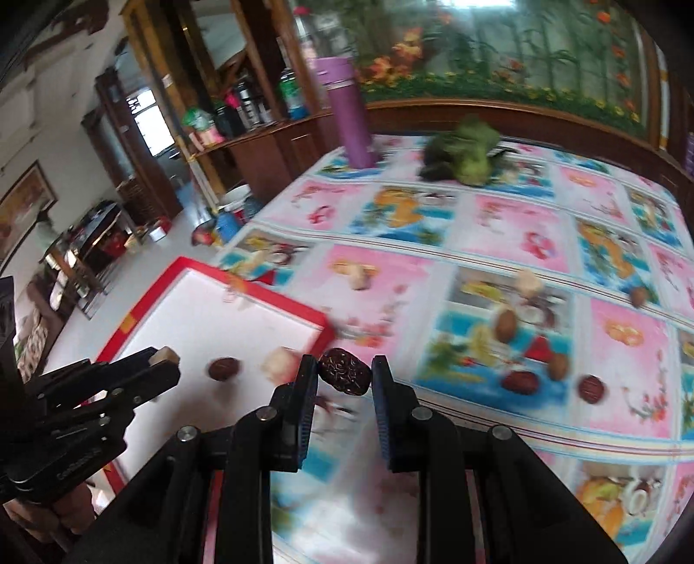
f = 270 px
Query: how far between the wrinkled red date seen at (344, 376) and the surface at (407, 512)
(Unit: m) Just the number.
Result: 0.106
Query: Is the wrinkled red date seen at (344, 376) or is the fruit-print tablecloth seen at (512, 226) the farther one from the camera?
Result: fruit-print tablecloth
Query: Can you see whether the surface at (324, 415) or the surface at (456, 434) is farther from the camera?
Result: surface at (324, 415)
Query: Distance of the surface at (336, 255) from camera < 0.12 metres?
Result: no
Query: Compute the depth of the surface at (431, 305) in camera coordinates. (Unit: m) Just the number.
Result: 0.223
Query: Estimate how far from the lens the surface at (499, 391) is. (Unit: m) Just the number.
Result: 0.158
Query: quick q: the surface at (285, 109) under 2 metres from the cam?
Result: yes
